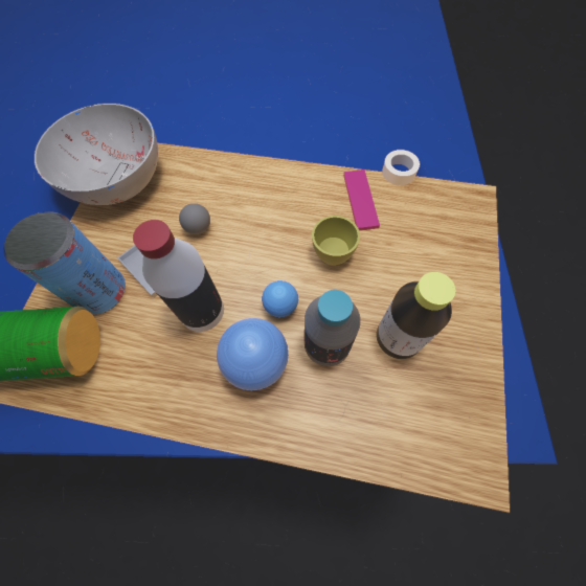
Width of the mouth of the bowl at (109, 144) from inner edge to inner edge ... 14.8 cm
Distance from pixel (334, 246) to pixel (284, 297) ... 11.1 cm
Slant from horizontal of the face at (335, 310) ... 0 deg
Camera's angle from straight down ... 25 deg
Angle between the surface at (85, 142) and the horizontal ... 58 deg
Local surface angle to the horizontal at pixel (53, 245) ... 1 deg
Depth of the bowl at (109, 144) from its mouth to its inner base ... 6.4 cm
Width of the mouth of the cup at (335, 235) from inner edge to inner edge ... 5.2 cm
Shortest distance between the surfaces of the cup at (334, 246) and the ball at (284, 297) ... 5.0 cm
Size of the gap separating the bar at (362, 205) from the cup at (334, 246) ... 2.4 cm
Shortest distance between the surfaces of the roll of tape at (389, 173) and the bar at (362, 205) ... 2.6 cm
